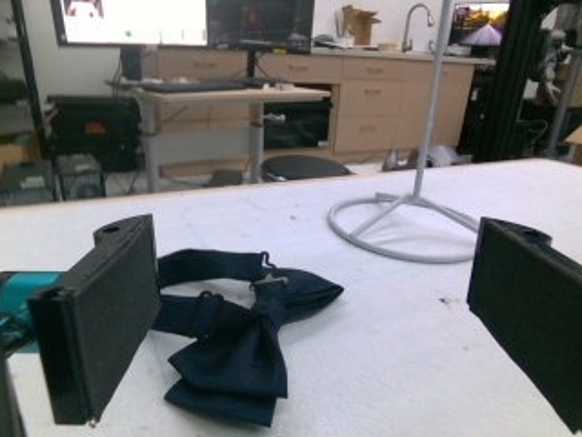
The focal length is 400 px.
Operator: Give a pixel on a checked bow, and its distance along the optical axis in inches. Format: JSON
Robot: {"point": null, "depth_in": null}
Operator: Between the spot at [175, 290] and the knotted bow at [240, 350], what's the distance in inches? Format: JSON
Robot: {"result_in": 3.4}
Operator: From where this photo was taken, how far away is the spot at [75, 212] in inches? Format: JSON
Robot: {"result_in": 13.6}
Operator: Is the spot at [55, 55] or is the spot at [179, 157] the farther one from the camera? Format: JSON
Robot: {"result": "spot at [55, 55]"}
